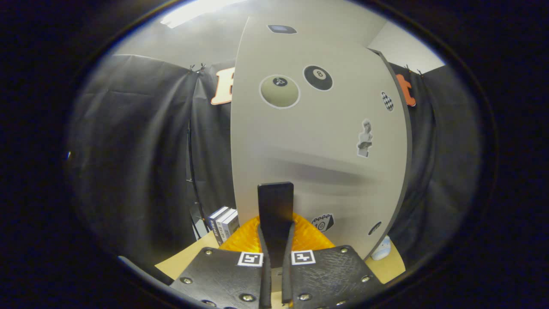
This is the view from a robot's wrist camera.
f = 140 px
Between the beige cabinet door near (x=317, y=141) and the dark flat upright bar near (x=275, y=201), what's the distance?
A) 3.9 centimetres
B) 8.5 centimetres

B

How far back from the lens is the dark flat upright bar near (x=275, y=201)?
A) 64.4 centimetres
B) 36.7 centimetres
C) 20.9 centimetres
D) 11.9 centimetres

D

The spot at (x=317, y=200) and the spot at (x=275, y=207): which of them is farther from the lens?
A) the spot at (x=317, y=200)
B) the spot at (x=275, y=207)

A

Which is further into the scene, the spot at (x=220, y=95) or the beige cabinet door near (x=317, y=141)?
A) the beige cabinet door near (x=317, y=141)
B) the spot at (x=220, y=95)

B

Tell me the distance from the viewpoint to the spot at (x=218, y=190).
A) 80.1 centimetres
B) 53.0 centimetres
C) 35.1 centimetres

A

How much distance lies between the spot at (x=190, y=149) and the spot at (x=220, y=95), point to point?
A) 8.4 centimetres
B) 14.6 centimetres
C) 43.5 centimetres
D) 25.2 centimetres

C

